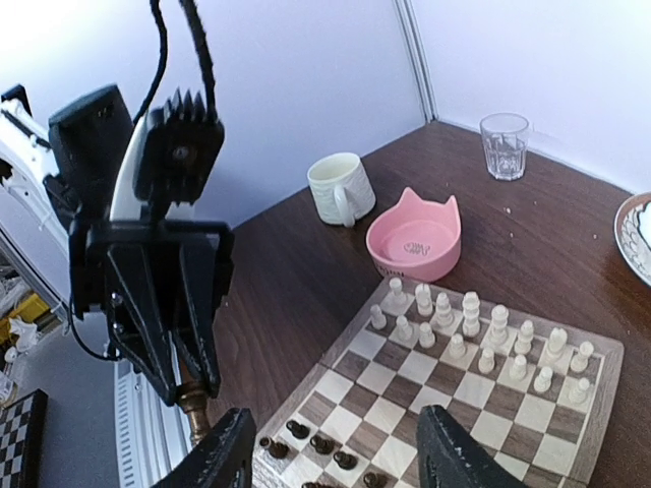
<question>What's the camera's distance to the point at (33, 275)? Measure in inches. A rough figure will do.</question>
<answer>22</answer>
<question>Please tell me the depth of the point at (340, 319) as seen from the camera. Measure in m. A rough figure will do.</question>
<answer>0.42</answer>
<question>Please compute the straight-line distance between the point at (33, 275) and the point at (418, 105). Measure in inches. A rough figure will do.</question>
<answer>40</answer>
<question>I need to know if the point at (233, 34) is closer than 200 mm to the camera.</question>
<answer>no</answer>
